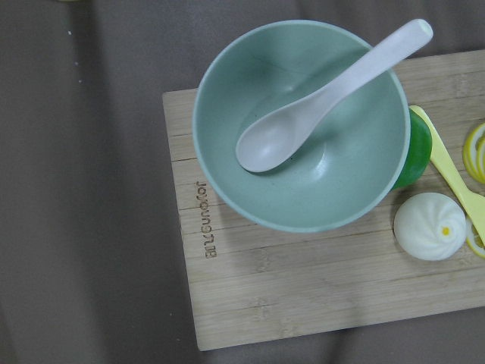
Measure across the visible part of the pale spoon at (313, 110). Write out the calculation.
True span ≈ 15.0 cm
Endpoints: (239, 162), (432, 29)
Apparent span = √((432 - 239)² + (162 - 29)²) = 234 px
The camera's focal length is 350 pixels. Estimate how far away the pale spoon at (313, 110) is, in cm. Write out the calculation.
Distance from the camera = focal length · true span / apparent span = 350 · 15.0 / 234 = 22.4 cm
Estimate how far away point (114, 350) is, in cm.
32.6
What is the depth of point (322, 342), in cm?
33.0
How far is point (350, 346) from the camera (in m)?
0.330
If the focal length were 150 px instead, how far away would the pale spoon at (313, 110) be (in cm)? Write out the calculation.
Distance from the camera = focal length · true span / apparent span = 150 · 15.0 / 234 = 9.6 cm
